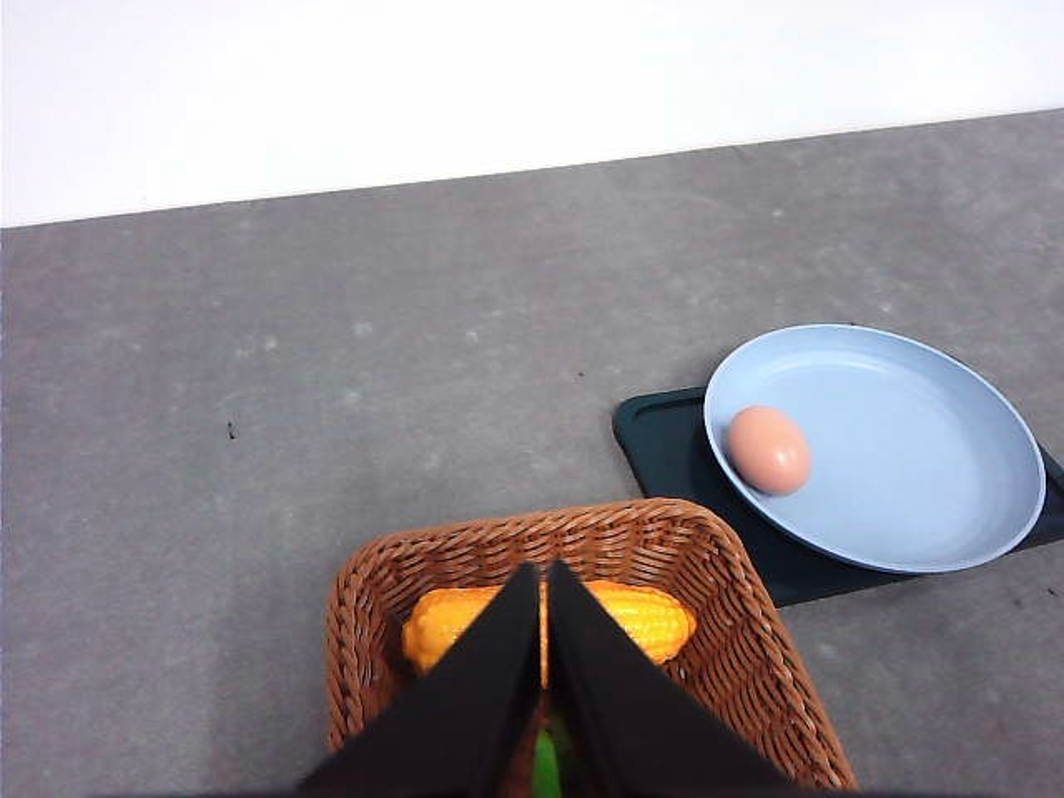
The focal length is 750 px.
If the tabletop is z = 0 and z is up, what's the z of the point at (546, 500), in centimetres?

0.0

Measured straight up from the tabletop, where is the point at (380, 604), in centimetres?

4.9

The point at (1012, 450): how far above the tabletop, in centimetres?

1.6

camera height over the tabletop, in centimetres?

37.6

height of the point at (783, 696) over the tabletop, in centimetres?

5.8

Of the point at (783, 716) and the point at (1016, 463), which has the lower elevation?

point at (1016, 463)

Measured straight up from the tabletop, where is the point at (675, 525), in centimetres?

5.5

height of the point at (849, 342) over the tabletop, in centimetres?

1.7

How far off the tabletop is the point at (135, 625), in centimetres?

0.0

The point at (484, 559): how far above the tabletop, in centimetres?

5.1

